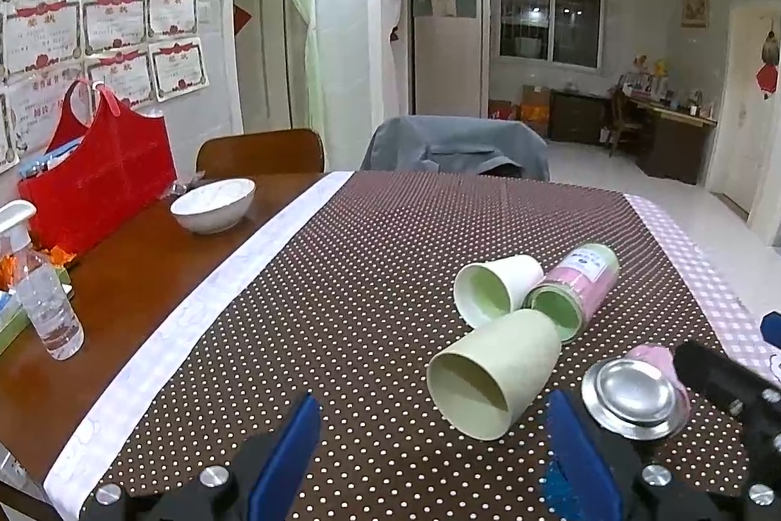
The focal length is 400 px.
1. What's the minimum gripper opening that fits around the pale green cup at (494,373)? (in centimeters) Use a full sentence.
The true width of the pale green cup at (494,373) is 7.1 cm.
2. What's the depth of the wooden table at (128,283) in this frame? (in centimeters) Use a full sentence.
The range from the camera to the wooden table at (128,283) is 48.6 cm.
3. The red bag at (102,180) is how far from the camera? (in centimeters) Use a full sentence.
The red bag at (102,180) has a depth from the camera of 60.8 cm.
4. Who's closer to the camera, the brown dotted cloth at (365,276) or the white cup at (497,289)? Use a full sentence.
Looking at the brown dotted cloth at (365,276) and the white cup at (497,289), what sits nearer the lens is the white cup.
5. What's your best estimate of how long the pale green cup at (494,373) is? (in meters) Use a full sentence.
Measured along its longest side, the pale green cup at (494,373) is about 0.118 m.
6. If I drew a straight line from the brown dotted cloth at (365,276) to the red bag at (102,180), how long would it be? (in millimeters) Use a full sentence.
A string stretched from the brown dotted cloth at (365,276) to the red bag at (102,180) would measure 683 mm.
